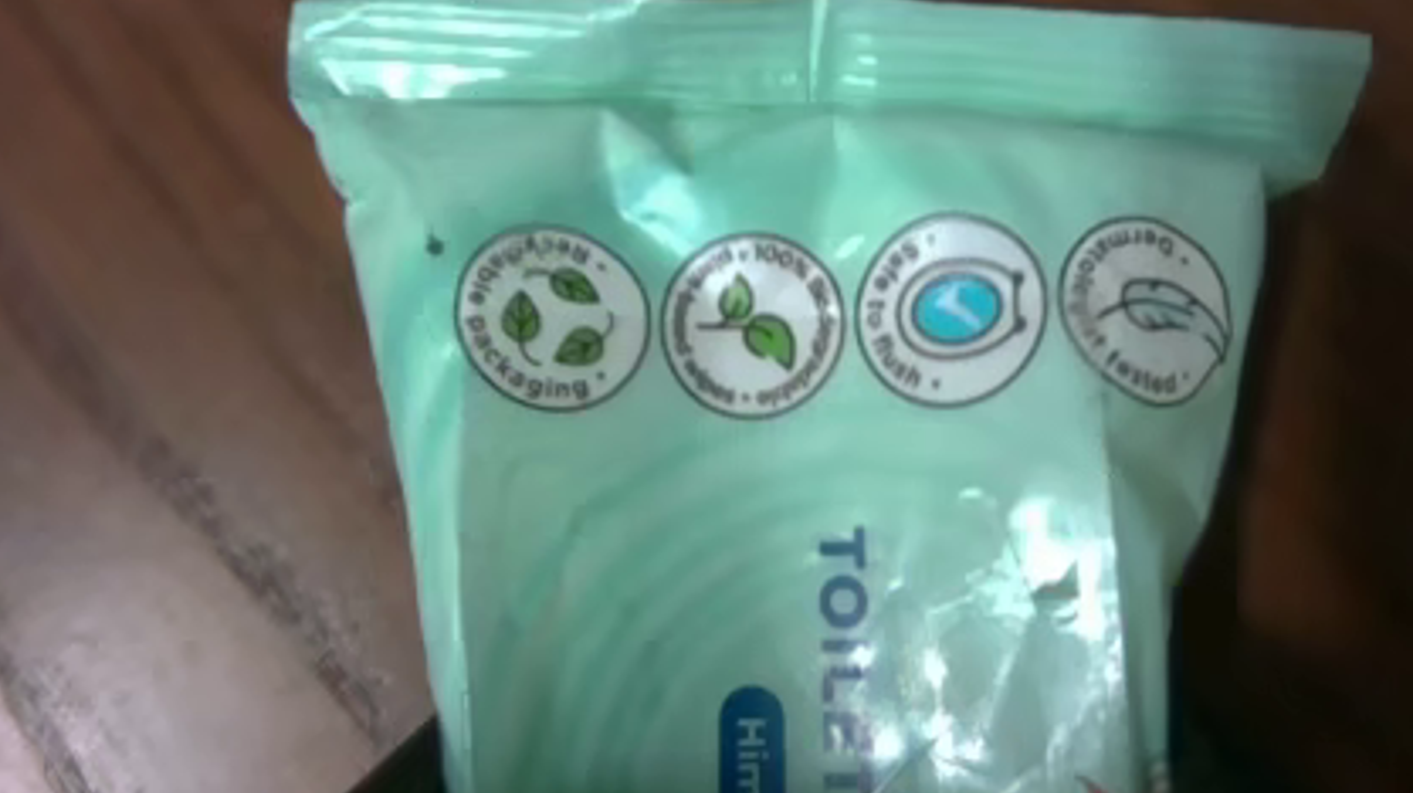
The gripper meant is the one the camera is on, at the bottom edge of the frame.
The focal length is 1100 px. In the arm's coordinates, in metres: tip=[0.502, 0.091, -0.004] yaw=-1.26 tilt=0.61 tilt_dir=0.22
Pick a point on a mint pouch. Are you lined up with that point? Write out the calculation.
Mint pouch: at (808, 249)
Spot straight below the gripper: (790, 782)
Offset right in the image ≈ 0.000 m
Offset up in the image ≈ 0.040 m
Image right, in the arm's axes = (cos(yaw), sin(yaw)) = (cos(-1.26), sin(-1.26)) = (0.306, -0.952)
Image up, in the arm's axes = (-sin(yaw), cos(yaw)) = (0.952, 0.306)
Move = offset right · image right + offset up · image up = 0.000 · (0.306, -0.952) + 0.040 · (0.952, 0.306) = (0.038, 0.012) m
New position = tip + move = (0.502, 0.091) + (0.038, 0.012) = (0.540, 0.103) m
Length of the move = √(0.038² + 0.012²) = 0.040 m
Lined up (within 0.02 m)? 0.040 ≥ 0.02, so no
